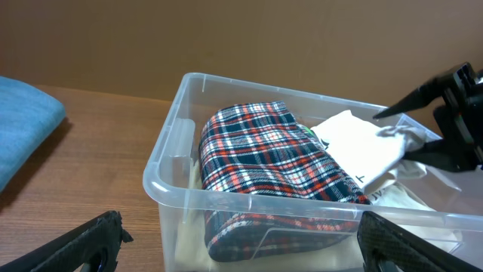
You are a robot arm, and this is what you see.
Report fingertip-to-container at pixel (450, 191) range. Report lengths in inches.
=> I estimate 14.1 in.
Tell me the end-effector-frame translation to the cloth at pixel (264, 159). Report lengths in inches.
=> Move the gripper 1.0 in right, 2.8 in down and 6.4 in forward.
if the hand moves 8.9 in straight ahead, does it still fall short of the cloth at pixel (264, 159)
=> no
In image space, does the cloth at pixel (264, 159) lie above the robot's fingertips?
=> Yes.
